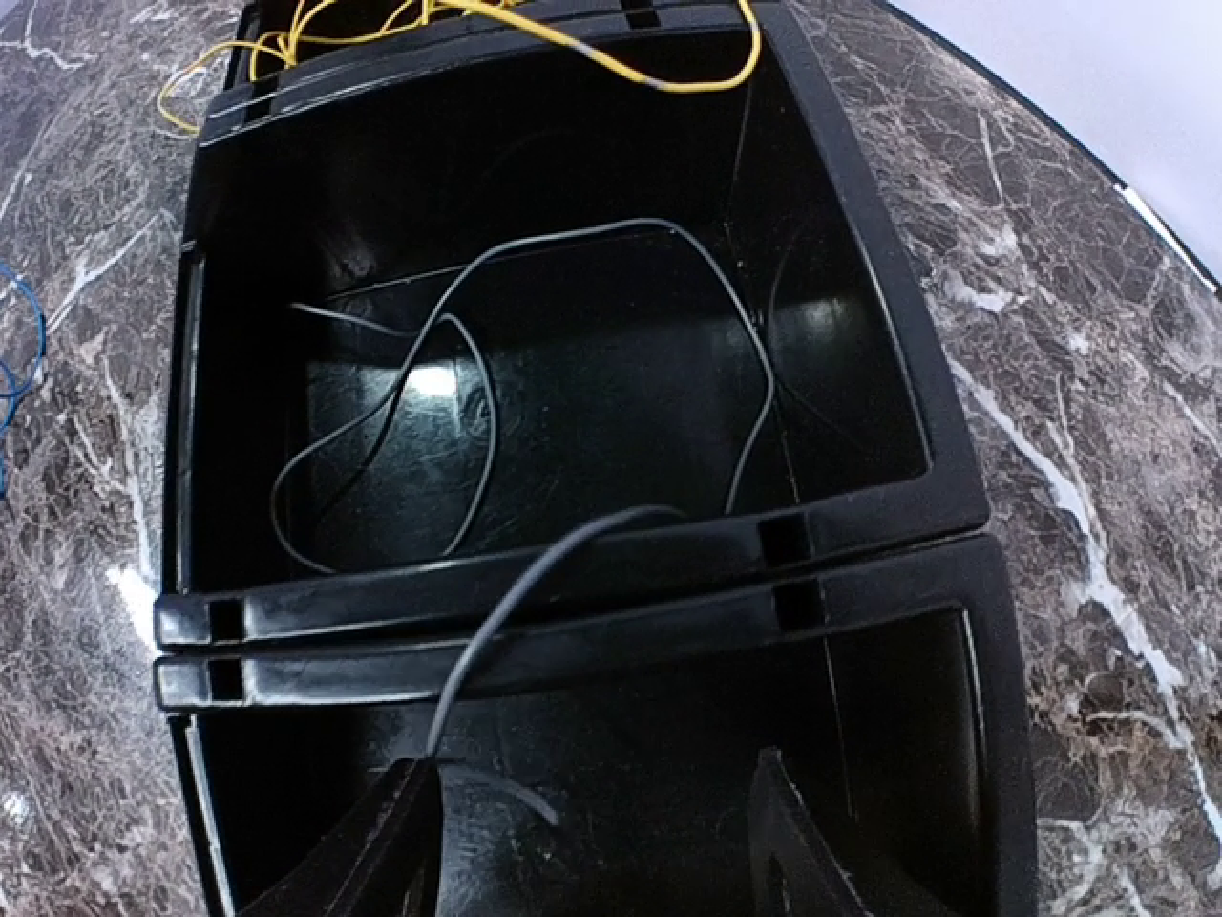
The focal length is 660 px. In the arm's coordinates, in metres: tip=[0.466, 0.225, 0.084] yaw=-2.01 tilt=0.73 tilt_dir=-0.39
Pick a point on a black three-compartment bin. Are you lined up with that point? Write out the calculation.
Black three-compartment bin: pixel (573, 574)
Going straight down, the gripper lands at: (608, 737)
Gap right in the image ≈ -0.003 m
Gap up in the image ≈ 0.034 m
Image right, in the arm's axes = (cos(yaw), sin(yaw)) = (cos(-2.01), sin(-2.01)) = (-0.425, -0.905)
Image up, in the arm's axes = (-sin(yaw), cos(yaw)) = (0.905, -0.425)
Move = gap right × image right + gap up × image up = -0.003 × (-0.425, -0.905) + 0.034 × (0.905, -0.425) = (0.032, -0.012) m
Target = tip + move = (0.466, 0.225) + (0.032, -0.012) = (0.498, 0.213) m
Distance to move = √(0.032² + (-0.012)²) = 0.034 m
Lined up (within 0.02 m)? 0.034 ≥ 0.02, so no
